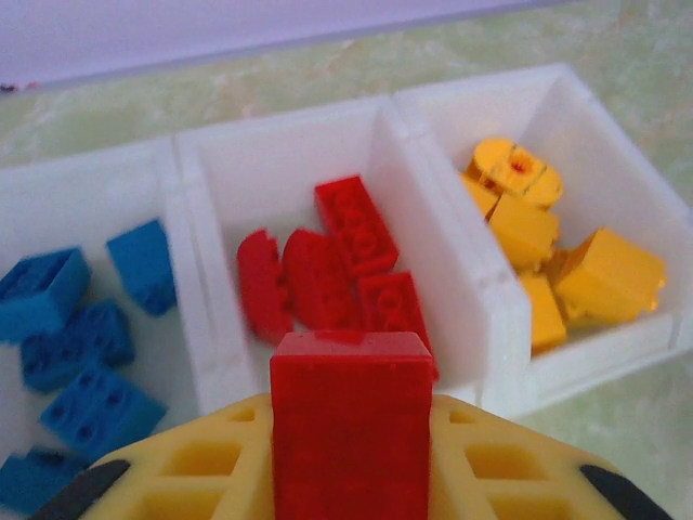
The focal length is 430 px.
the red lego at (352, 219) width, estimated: 3.2 cm
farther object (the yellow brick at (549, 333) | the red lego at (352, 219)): The red lego
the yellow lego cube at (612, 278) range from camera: 21.9 cm
